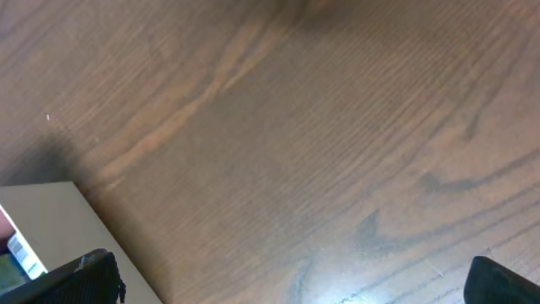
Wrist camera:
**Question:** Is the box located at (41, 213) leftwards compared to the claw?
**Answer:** Yep.

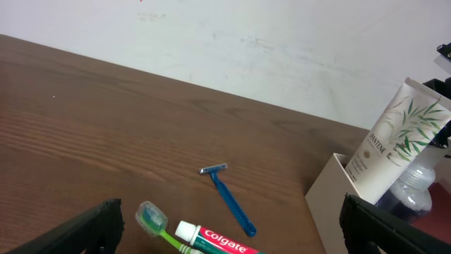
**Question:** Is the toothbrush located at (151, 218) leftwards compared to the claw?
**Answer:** Yep.

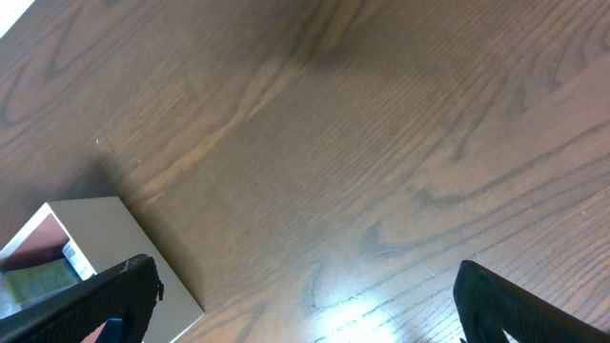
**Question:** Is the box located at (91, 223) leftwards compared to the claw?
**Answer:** Yep.

